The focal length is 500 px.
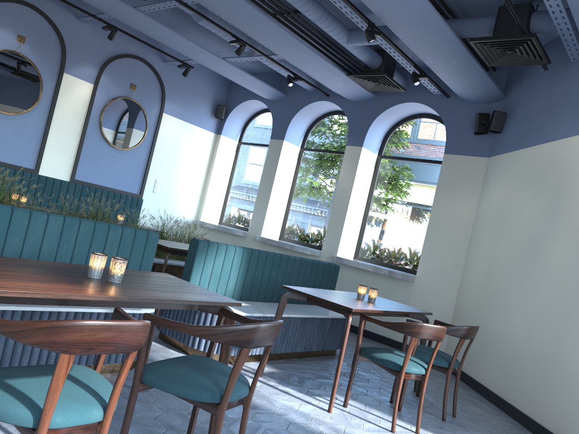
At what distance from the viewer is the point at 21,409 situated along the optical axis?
5.16ft

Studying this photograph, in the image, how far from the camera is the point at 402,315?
15.1ft

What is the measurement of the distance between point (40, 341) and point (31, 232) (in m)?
1.89

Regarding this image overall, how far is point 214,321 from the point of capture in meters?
4.08

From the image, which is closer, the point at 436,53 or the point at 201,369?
the point at 201,369

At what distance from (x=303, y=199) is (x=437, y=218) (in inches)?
107

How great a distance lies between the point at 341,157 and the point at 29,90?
477cm

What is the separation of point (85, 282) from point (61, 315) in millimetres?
853

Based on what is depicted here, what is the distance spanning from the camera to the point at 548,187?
194 inches

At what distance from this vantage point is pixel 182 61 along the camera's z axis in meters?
8.18

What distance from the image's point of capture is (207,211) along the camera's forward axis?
380 inches

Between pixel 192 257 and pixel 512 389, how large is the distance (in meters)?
3.22

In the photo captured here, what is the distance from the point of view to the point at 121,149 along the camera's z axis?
322 inches

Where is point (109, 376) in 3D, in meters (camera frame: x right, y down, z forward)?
(-1.17, 1.04, 3.27)

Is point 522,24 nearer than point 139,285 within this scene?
No

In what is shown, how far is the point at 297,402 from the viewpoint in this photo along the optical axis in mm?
3631

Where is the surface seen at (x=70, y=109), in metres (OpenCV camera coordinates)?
(-3.26, -1.61, 7.48)

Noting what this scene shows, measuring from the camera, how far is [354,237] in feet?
25.6

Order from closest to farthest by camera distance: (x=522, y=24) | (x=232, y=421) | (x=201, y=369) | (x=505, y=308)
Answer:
(x=201, y=369) → (x=232, y=421) → (x=522, y=24) → (x=505, y=308)

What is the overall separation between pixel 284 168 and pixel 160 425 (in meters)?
6.30

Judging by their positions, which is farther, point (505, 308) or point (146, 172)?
point (146, 172)

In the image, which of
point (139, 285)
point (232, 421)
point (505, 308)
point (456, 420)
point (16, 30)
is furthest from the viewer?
point (16, 30)

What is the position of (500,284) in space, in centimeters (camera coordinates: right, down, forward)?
(225, 72, 536)
